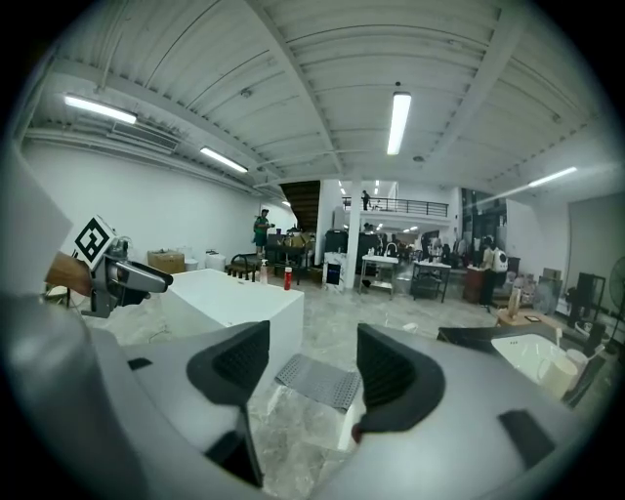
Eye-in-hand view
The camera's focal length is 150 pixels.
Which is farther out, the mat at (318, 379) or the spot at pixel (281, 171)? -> the spot at pixel (281, 171)
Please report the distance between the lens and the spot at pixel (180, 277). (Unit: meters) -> 1.24 m
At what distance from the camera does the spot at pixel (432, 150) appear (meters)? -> 2.00 m
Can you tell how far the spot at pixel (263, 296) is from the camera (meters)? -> 1.14 m
